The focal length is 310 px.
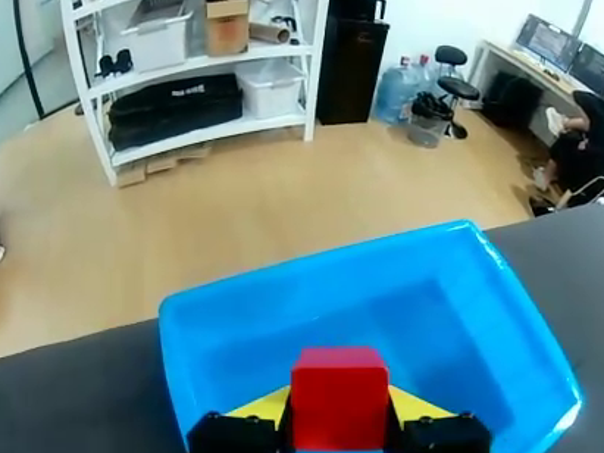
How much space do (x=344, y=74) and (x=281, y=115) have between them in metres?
0.434

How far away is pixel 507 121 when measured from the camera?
214.8 cm

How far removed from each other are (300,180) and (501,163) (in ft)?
4.662

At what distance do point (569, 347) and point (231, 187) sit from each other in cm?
138.4

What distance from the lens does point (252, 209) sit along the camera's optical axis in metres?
1.330

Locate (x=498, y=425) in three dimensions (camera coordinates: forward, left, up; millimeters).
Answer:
(162, -147, -147)

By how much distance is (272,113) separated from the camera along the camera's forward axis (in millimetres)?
1557

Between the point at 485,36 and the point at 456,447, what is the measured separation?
8.719 feet

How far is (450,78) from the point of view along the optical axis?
1.755 m

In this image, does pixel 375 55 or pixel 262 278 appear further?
pixel 375 55

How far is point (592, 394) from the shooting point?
0.168m

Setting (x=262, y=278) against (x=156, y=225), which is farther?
(x=156, y=225)

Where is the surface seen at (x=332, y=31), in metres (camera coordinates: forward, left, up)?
(1.403, -0.126, 1.042)

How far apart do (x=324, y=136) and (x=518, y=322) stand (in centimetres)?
169.0

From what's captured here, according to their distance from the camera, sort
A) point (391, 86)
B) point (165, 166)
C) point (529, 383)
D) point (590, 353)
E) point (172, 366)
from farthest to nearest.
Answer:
point (391, 86)
point (165, 166)
point (590, 353)
point (529, 383)
point (172, 366)

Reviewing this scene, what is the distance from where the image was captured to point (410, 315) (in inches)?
9.04

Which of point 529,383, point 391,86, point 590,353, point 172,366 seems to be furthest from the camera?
point 391,86

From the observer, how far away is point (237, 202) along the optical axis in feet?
4.441

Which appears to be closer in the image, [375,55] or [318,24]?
[318,24]

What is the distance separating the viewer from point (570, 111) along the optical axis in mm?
1698

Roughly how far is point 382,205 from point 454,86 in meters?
1.062

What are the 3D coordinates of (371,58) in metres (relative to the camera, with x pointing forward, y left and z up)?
(1.540, -0.354, 0.968)

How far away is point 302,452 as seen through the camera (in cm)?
16.4
